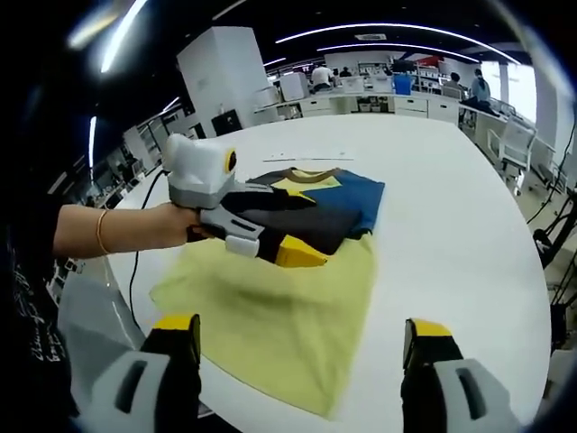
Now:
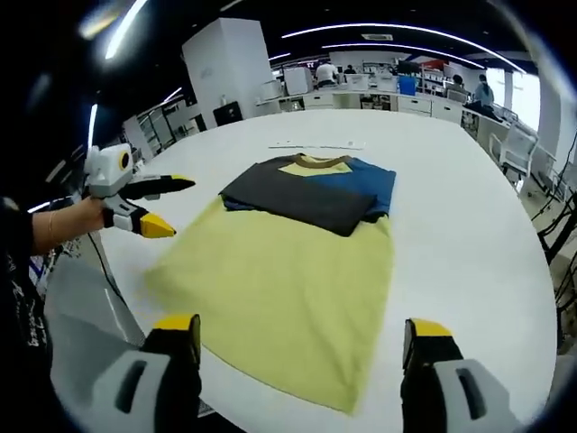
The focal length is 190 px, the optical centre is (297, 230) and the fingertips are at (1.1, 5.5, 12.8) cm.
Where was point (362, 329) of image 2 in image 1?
[342, 341]
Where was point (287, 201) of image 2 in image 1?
[277, 220]
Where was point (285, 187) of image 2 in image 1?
[276, 205]
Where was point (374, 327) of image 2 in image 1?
[354, 339]
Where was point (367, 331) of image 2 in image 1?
[347, 343]
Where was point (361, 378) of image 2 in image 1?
[337, 386]
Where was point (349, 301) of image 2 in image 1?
[330, 316]
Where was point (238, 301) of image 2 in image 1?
[232, 315]
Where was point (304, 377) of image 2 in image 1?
[287, 383]
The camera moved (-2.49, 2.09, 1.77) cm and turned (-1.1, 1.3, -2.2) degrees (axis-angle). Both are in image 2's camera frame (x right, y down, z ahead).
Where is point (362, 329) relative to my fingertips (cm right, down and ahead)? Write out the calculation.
Match in image 1: (342, 341)
Lens distortion: too large to triangulate
Estimated depth ≈ 15.7 cm
Right of the camera ≈ 6.2 cm
Down from the camera ≈ 9.5 cm
Offset = (right, down, depth) − fingertips = (6.2, 9.5, 15.7) − (1.1, 5.5, 12.8) = (5.1, 4.0, 2.9) cm
Is that point where the fingertips would close? no
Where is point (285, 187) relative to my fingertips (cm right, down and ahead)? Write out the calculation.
Match in image 1: (276, 205)
Lens distortion: small
With the camera's turn undone = (276, 205) rotated by (1.1, -1.3, 2.2) degrees = (273, 200)
Parallax in y = 200 − 187 = 13 px
Pixels from centre = 200 − 230 = -30 px
Depth = (focal length × move down − pixels from centre × move ahead) / parallax = (190 × 2.09 − (-30) × 1.77) / 13 = (397.1 − (-53.1)) / 13 = 450.2 / 13 = 34.6 cm
Right of the camera ≈ -2.3 cm
Down from the camera ≈ -8.0 cm
Offset = (right, down, depth) − fingertips = (-2.3, -8.0, 34.6) − (1.1, 5.5, 12.8) = (-3.4, -13.5, 21.8) cm
Is that point where the fingertips would close? no
